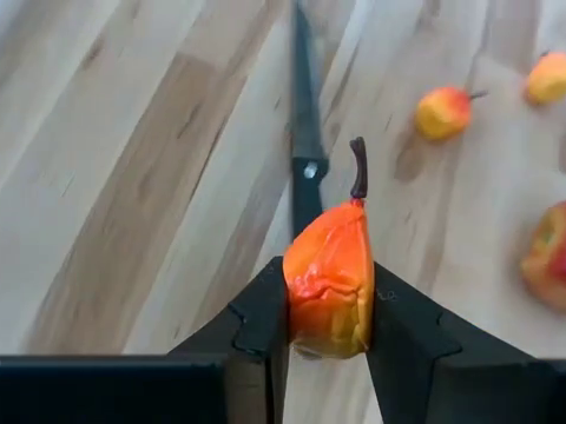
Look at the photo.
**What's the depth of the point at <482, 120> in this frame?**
~25.0 cm.

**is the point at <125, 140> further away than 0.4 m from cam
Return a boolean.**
False

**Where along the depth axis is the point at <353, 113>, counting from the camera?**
~23.4 cm.

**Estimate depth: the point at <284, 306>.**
~8.1 cm.

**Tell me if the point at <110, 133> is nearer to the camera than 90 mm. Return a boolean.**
False

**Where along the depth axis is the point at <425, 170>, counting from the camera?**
~23.3 cm.

